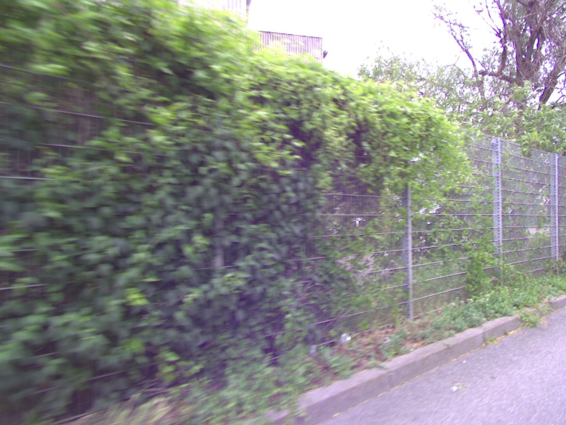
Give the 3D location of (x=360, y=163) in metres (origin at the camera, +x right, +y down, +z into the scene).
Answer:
(0.78, -0.48, 3.76)

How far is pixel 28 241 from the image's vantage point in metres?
2.27

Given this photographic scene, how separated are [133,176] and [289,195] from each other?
126cm

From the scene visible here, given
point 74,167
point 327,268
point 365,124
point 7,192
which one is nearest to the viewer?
point 7,192

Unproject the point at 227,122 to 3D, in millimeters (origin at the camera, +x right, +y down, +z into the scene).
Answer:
(-401, -630, 2774)

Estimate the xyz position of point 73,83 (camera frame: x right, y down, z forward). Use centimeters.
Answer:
(-131, -78, 245)

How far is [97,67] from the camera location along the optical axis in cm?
244

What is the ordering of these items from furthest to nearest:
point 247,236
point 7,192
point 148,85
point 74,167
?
1. point 247,236
2. point 148,85
3. point 74,167
4. point 7,192

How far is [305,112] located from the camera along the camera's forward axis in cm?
326

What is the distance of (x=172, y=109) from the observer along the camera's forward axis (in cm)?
289

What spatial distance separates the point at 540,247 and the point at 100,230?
8.70 m

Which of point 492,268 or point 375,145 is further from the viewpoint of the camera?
point 492,268

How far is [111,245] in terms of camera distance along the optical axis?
243 centimetres

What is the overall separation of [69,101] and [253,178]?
1380mm

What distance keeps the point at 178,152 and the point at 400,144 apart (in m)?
2.80

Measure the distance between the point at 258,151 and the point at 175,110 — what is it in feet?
2.12

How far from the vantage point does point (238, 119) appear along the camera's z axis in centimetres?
309

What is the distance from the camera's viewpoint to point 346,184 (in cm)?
386

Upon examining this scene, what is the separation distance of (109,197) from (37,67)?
827 mm

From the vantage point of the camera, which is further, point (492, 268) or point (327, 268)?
point (327, 268)

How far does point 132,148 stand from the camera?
2.59 meters

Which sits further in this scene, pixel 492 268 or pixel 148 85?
pixel 492 268

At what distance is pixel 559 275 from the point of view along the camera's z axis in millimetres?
6876
